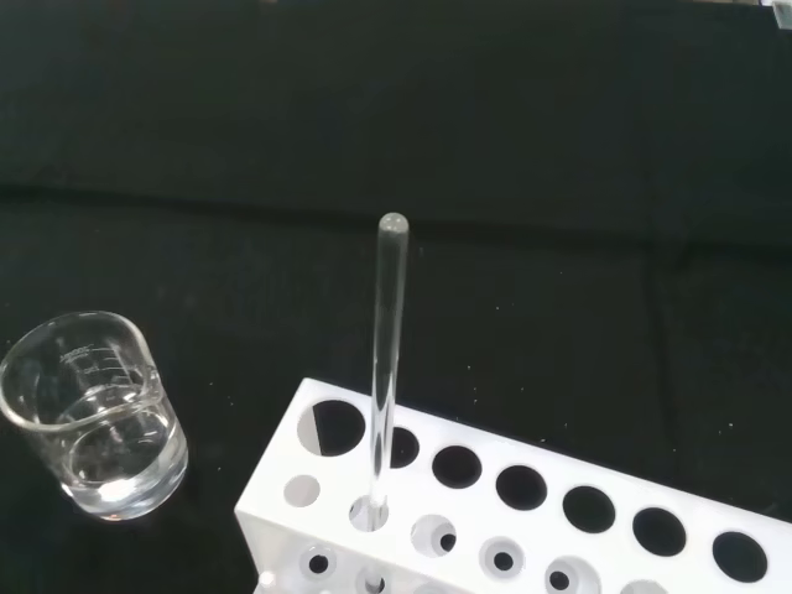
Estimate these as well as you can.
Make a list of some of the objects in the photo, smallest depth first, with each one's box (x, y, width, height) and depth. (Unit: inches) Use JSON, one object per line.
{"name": "glass stirring rod", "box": [366, 213, 42, 380], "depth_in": 7.6}
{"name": "white test tube rack", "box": [235, 380, 557, 214], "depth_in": 13.9}
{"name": "clear glass beaker", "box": [0, 312, 188, 208], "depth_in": 15.9}

